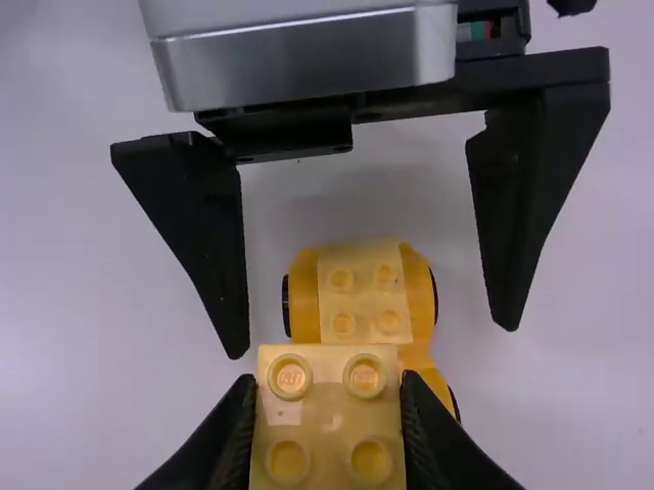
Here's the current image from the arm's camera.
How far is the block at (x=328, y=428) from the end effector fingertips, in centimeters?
Roughly 1.1 centimeters.
